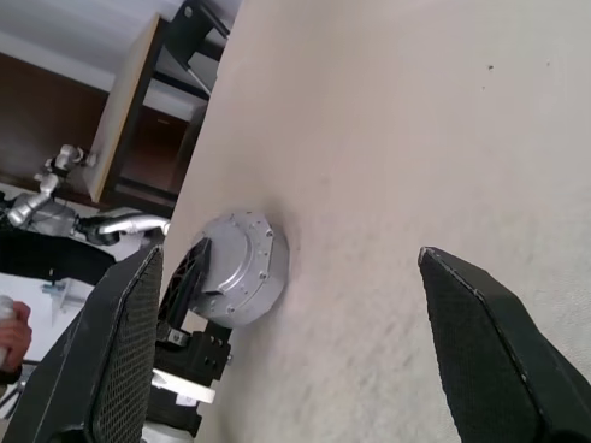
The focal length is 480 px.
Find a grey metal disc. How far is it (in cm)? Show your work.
Pixel: (246, 283)
Opposite edges: (237, 326), (243, 212)
Apparent span = √((243 - 237)² + (326 - 212)²) = 114 px
Actual span ≈ 9.0 cm
Distance = focal length × actual span / apparent span = 480 × 9.0 / 114 = 37.9 cm
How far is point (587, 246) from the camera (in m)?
0.174
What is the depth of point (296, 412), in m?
0.300
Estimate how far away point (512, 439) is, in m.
0.069
